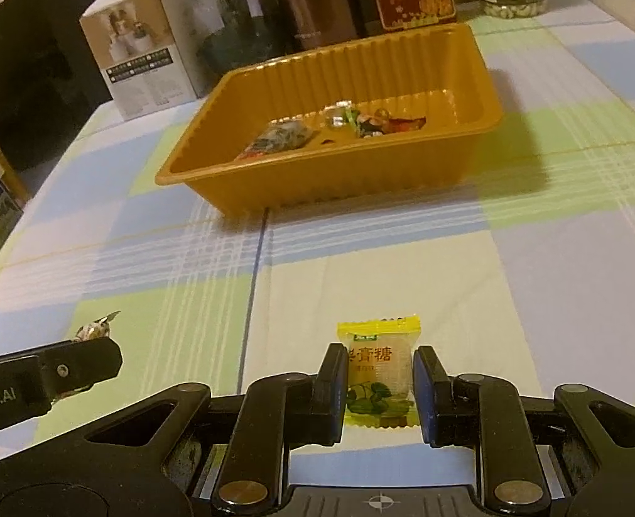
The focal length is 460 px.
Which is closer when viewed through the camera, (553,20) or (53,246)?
(53,246)

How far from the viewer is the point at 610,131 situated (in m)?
0.338

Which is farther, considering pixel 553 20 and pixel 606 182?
pixel 553 20

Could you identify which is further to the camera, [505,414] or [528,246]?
[528,246]

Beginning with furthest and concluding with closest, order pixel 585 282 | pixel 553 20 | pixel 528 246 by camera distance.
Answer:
pixel 553 20 → pixel 528 246 → pixel 585 282

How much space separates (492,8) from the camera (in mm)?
563

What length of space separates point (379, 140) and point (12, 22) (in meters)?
0.855

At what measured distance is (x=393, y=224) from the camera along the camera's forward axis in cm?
33.9

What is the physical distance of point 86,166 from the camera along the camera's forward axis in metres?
0.591

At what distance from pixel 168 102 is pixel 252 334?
463 mm

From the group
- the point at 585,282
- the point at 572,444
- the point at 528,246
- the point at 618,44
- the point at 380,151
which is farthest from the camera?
the point at 618,44

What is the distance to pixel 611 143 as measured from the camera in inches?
12.89

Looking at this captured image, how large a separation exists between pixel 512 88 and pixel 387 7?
244 mm

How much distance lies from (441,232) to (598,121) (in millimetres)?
195

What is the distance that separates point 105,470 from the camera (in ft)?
0.201

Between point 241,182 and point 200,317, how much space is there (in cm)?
10.9

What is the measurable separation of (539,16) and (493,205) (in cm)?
41.5

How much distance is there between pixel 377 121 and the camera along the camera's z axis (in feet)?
1.299

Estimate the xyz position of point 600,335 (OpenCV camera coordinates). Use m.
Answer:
(0.155, 0.044, 0.225)

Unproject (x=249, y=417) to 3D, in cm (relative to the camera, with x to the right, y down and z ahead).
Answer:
(-1.3, 2.8, 8.0)

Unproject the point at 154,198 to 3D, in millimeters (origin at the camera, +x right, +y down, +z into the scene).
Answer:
(-172, -61, 473)

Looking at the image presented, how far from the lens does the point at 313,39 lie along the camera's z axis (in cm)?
60.0

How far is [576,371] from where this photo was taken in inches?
8.53
